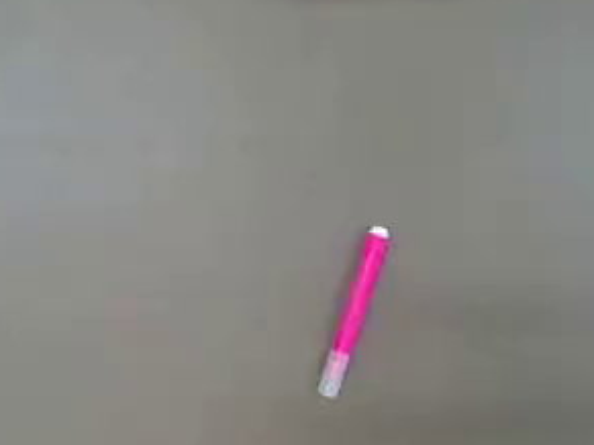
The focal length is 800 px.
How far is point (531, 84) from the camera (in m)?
0.569
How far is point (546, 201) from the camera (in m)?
0.582
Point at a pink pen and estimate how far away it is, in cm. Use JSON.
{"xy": [378, 239], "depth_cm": 58.1}
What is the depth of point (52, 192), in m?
0.594
